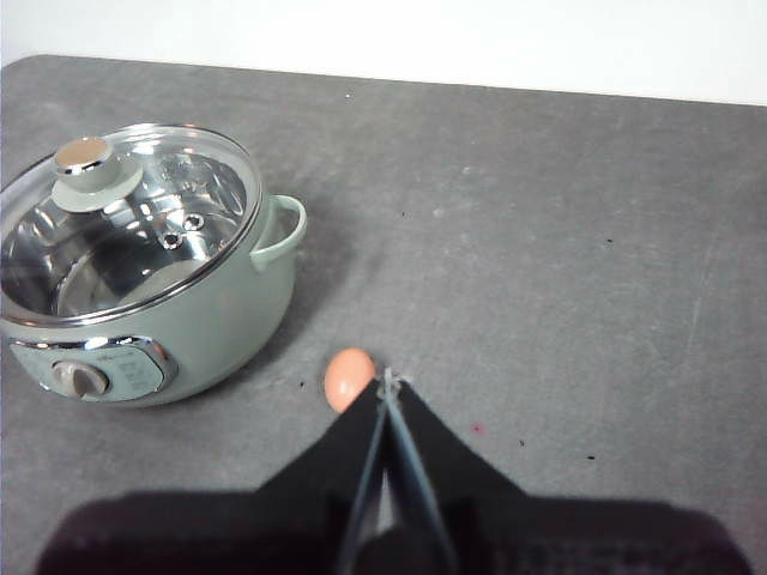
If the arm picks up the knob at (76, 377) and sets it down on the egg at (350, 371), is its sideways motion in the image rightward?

yes

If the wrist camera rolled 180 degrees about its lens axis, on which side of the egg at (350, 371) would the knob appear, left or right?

right

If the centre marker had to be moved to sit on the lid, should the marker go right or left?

left

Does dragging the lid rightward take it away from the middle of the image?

no

